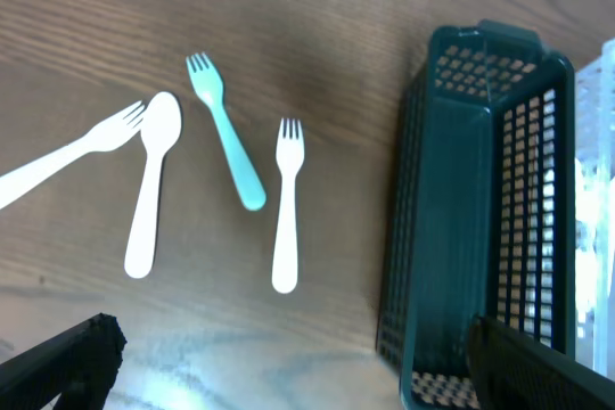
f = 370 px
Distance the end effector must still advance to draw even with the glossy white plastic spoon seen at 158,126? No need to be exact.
around 10 inches

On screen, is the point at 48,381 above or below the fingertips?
below

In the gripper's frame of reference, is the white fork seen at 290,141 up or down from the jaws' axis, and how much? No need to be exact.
down by 1 inch

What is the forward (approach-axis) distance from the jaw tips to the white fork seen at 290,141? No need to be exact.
around 10 inches

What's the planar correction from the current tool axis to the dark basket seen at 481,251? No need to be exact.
right by 7 inches, down by 5 inches

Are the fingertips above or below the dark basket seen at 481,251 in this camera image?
below

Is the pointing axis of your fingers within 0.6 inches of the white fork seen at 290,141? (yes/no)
no

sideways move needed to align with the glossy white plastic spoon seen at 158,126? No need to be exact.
left by 5 inches

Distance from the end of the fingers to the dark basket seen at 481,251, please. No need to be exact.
around 13 inches

